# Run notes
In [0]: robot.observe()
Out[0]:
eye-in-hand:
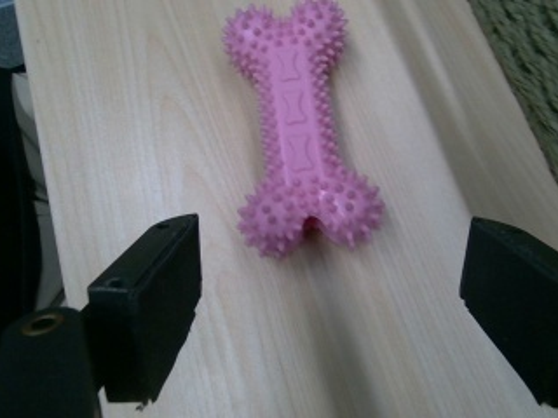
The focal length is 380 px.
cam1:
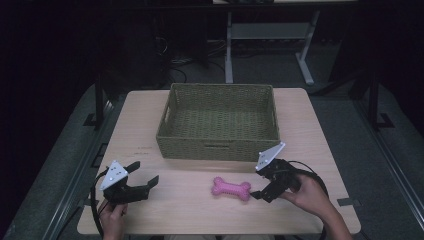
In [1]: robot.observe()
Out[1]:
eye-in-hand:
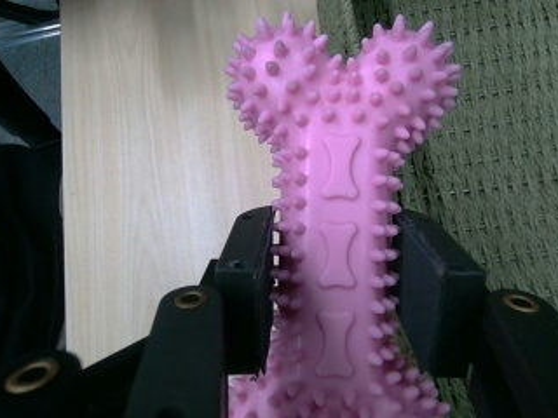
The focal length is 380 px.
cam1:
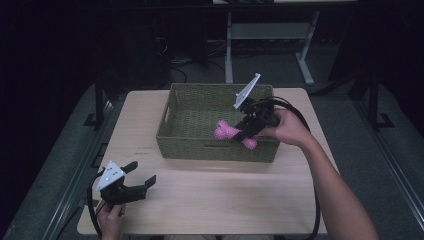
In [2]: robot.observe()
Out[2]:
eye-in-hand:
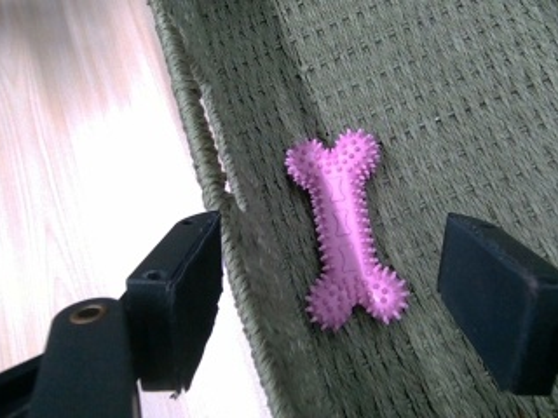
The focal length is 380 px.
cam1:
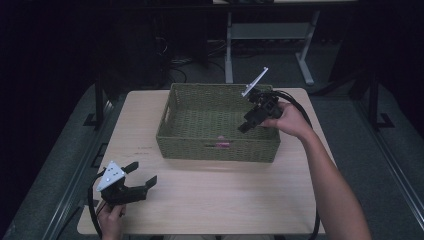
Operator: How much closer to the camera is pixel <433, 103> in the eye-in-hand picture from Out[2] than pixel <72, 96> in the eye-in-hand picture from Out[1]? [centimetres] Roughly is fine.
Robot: 10 cm
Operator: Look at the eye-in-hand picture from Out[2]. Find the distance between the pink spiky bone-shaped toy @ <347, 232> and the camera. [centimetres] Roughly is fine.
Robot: approx. 22 cm
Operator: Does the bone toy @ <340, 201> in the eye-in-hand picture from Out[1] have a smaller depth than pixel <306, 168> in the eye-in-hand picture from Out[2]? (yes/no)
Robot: yes
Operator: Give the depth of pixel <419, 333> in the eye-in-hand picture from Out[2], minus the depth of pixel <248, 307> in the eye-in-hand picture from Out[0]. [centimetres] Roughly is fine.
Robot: 5 cm
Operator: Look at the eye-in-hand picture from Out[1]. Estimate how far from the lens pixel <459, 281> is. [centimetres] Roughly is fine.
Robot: approx. 6 cm
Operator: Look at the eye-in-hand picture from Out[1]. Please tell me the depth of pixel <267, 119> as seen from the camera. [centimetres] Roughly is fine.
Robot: approx. 8 cm
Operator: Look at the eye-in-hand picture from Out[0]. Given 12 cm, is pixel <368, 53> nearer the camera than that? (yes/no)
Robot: no
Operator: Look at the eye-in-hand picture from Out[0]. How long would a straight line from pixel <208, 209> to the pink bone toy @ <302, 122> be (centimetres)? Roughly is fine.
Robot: approx. 6 cm
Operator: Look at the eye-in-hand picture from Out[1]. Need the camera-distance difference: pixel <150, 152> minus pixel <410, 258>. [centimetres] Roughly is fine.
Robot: approx. 24 cm
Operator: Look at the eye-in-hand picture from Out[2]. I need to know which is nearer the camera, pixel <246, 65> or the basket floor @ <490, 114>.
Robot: the basket floor @ <490, 114>
